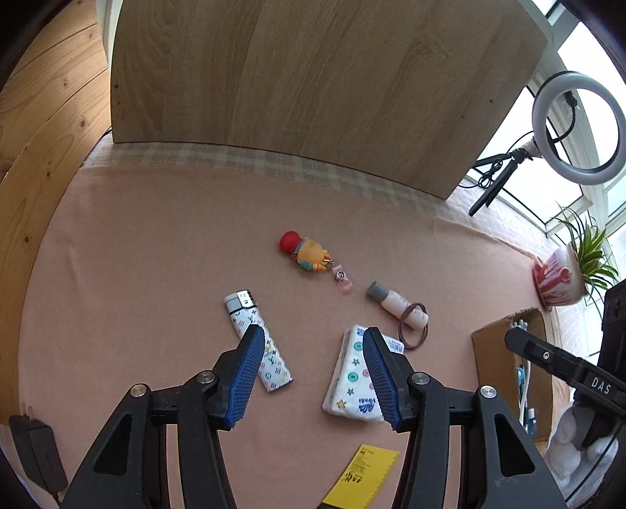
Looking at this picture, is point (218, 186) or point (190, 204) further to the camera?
point (218, 186)

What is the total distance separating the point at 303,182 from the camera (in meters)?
0.276

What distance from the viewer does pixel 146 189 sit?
202 mm

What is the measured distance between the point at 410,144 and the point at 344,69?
14.7 cm

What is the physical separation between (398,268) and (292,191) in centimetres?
15.1

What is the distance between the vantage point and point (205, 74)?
7.12 inches

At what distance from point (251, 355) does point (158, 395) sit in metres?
0.044

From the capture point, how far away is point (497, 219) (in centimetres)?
48.1

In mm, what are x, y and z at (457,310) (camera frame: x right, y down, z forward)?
(191, 58, 277)

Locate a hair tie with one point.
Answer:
(412, 327)

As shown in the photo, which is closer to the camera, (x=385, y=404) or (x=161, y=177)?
(x=385, y=404)

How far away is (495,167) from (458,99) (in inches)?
8.66

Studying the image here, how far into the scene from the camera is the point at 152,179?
0.209 meters

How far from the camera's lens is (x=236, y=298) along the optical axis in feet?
0.598

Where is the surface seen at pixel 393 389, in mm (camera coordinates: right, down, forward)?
(28, 42, 72)

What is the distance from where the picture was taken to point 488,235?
39.5cm

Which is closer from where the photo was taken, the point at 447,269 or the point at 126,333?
the point at 126,333

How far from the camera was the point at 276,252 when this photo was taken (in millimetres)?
224
